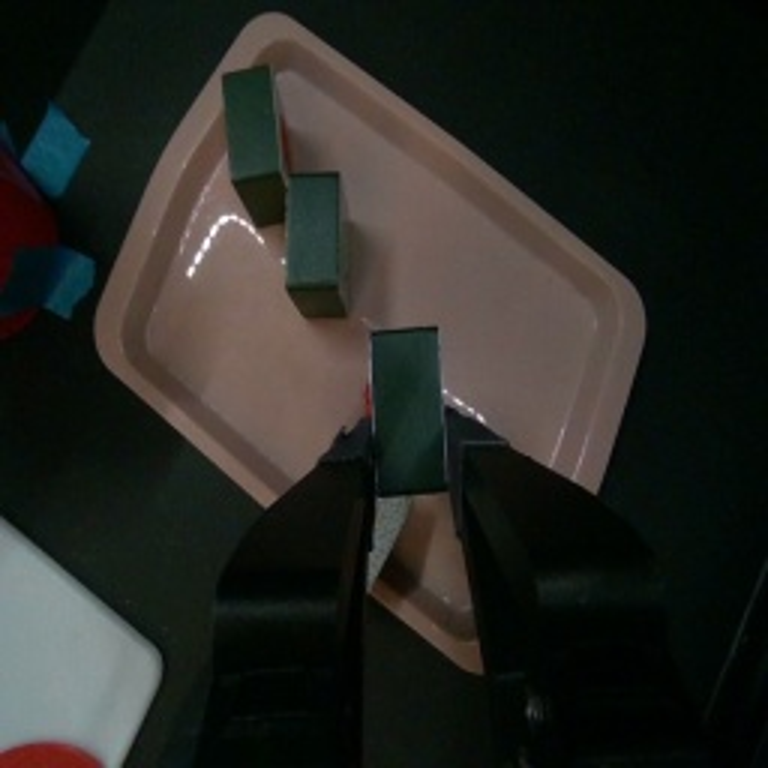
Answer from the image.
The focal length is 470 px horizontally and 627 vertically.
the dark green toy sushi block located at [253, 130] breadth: 21 mm
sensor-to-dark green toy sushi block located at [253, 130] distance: 184 mm
